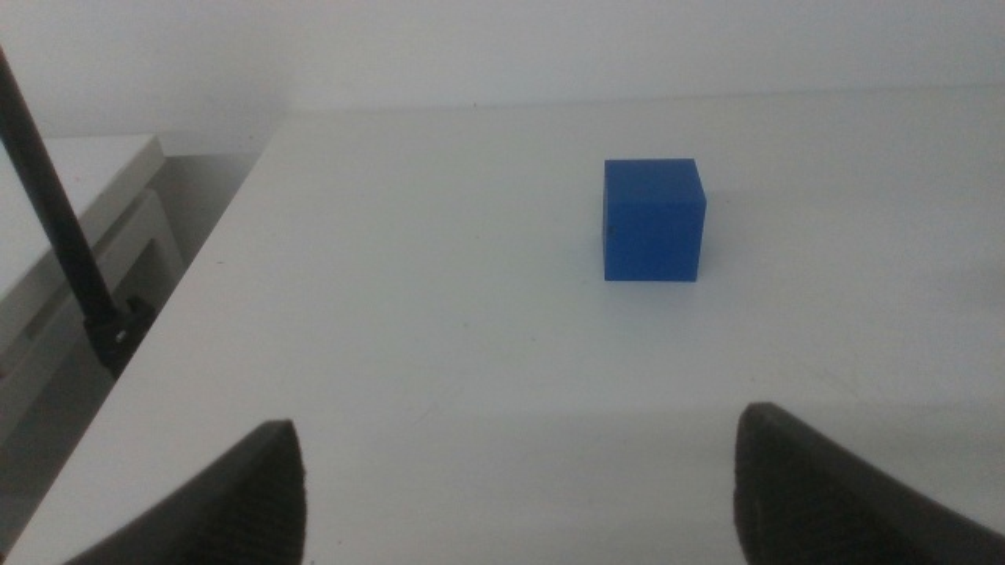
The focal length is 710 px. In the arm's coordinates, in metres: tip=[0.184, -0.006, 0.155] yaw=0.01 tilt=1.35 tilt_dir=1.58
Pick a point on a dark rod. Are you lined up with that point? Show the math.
Dark rod: pixel (22, 146)
Going straight down, the gripper lands: below the picture
Gap right in the picture ≈ -0.257 m
Gap up in the picture ≈ 0.276 m
Picture right, in the arm's axes = (cos(yaw), sin(yaw)) = (cos(0.01), sin(0.01)) = (1.000, 0.010)
Picture up, in the arm's axes = (-sin(yaw), cos(yaw)) = (-0.010, 1.000)
Move = gap right · picture right + gap up · picture up = -0.257 · (1.000, 0.010) + 0.276 · (-0.010, 1.000) = (-0.260, 0.273) m
New position = tip + move = (0.184, -0.006) + (-0.260, 0.273) = (-0.076, 0.267) m
Distance to move = √((-0.260)² + 0.273²) = 0.377 m
Lined up (within 0.02 m)? 0.377 ≥ 0.02, so no
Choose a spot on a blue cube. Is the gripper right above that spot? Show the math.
Blue cube: pixel (654, 195)
Going straight down, the gripper lands: below the picture
Gap right in the picture ≈ 0.072 m
Gap up in the picture ≈ 0.236 m
Picture right, in the arm's axes = (cos(yaw), sin(yaw)) = (cos(0.01), sin(0.01)) = (1.000, 0.010)
Picture up, in the arm's axes = (-sin(yaw), cos(yaw)) = (-0.010, 1.000)
Move = gap right · picture right + gap up · picture up = 0.072 · (1.000, 0.010) + 0.236 · (-0.010, 1.000) = (0.070, 0.237) m
New position = tip + move = (0.184, -0.006) + (0.070, 0.237) = (0.254, 0.231) m
Distance to move = √(0.070² + 0.237²) = 0.247 m
Lined up (within 0.02 m)? 0.247 ≥ 0.02, so no
